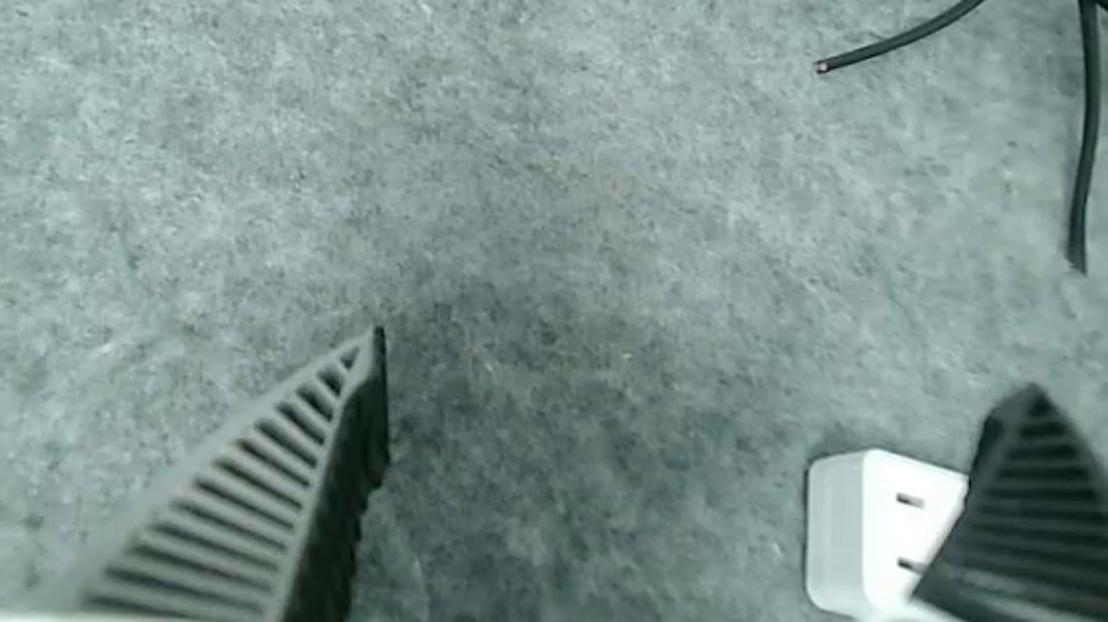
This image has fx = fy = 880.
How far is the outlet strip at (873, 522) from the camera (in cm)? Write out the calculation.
Real size ≈ 3.2 cm
Edges: (847, 615), (894, 453)
Apparent size = √((894 − 847)² + (615 − 453)²) = 169 px
Distance from the camera = focal length × real size ÷ apparent size = 880 × 3.2 ÷ 169 = 16.7 cm
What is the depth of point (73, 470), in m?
0.147
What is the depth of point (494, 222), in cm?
18.9
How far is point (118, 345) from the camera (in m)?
0.157
